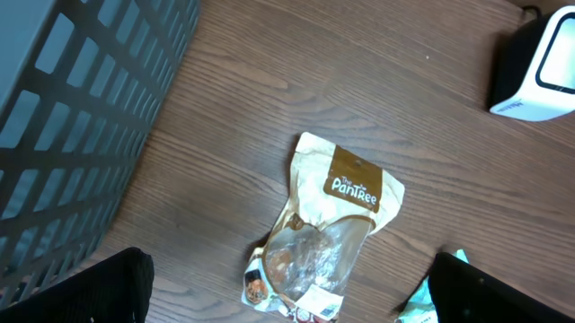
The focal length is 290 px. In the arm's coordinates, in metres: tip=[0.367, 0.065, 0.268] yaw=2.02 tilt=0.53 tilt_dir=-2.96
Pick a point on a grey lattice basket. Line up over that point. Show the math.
Grey lattice basket: at (92, 54)
Where the gripper would land: (254, 200)
Error right in the picture: about -0.099 m
Error up in the picture: about 0.098 m
Picture right, in the arm's axes = (cos(yaw), sin(yaw)) = (cos(2.02), sin(2.02)) = (-0.434, 0.901)
Picture up, in the arm's axes = (-sin(yaw), cos(yaw)) = (-0.901, -0.434)
Move = error right * picture right + error up * picture up = -0.099 * (-0.434, 0.901) + 0.098 * (-0.901, -0.434) = (-0.045, -0.132) m
Target = tip + move = (0.367, 0.065) + (-0.045, -0.132) = (0.322, -0.067) m
Length of the move = sqrt((-0.045)^2 + (-0.132)^2) = 0.139 m
Lined up before moving (within 0.02 m)? 0.139 >= 0.02, so no
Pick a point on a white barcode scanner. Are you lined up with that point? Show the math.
White barcode scanner: at (534, 85)
Where the gripper would land: (254, 200)
Error right in the picture: about 0.335 m
Error up in the picture: about 0.144 m
Picture right, in the arm's axes = (cos(yaw), sin(yaw)) = (cos(2.02), sin(2.02)) = (-0.434, 0.901)
Picture up, in the arm's axes = (-sin(yaw), cos(yaw)) = (-0.901, -0.434)
Move = error right * picture right + error up * picture up = 0.335 * (-0.434, 0.901) + 0.144 * (-0.901, -0.434) = (-0.275, 0.239) m
Target = tip + move = (0.367, 0.065) + (-0.275, 0.239) = (0.092, 0.304) m
Length of the move = sqrt((-0.275)^2 + 0.239^2) = 0.364 m
Lined up (within 0.02 m)? 0.364 >= 0.02, so no
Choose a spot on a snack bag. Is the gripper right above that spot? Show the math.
Snack bag: at (346, 194)
Where the gripper would land: (254, 200)
Error right in the picture: about 0.102 m
Error up in the picture: about 0.011 m
Picture right, in the arm's axes = (cos(yaw), sin(yaw)) = (cos(2.02), sin(2.02)) = (-0.434, 0.901)
Picture up, in the arm's axes = (-sin(yaw), cos(yaw)) = (-0.901, -0.434)
Move = error right * picture right + error up * picture up = 0.102 * (-0.434, 0.901) + 0.011 * (-0.901, -0.434) = (-0.054, 0.087) m
Target = tip + move = (0.367, 0.065) + (-0.054, 0.087) = (0.313, 0.152) m
Length of the move = sqrt((-0.054)^2 + 0.087^2) = 0.102 m
Lined up (within 0.02 m)? 0.102 >= 0.02, so no
